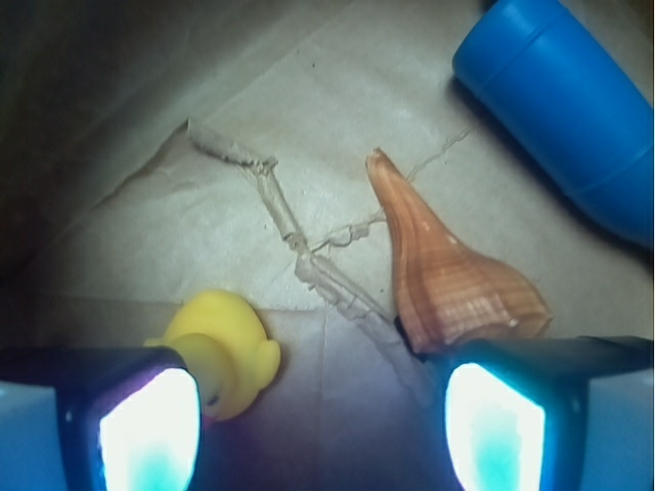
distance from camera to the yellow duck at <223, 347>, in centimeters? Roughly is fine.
9 cm

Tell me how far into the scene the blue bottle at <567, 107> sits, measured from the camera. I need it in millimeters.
83 mm

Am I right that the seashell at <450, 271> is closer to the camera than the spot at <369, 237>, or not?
yes

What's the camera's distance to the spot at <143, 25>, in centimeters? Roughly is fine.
10 cm

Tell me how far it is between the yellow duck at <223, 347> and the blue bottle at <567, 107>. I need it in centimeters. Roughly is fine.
11 cm

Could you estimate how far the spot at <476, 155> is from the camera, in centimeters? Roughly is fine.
11 cm

